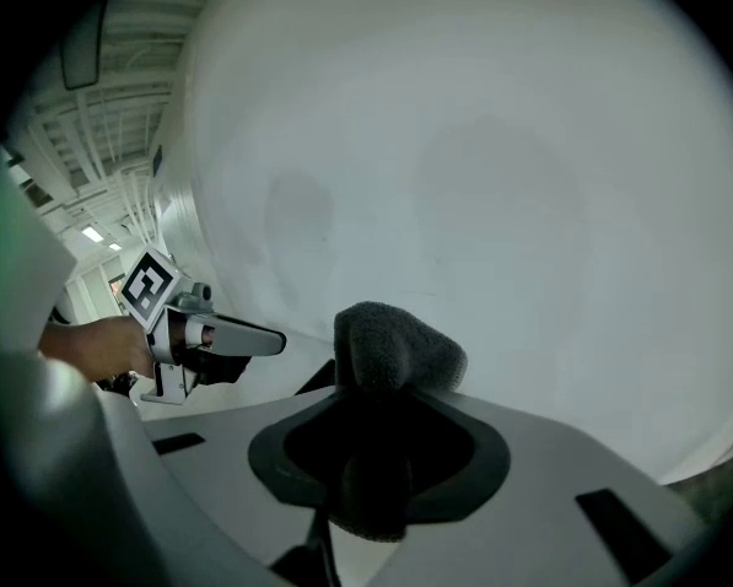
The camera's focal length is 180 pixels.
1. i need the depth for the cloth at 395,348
10.2 cm
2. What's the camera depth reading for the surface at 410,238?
24.3 cm
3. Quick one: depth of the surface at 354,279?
32.9 cm
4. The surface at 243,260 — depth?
53.1 cm
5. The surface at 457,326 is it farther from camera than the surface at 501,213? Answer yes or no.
Yes
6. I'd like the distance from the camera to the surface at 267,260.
45.8 cm
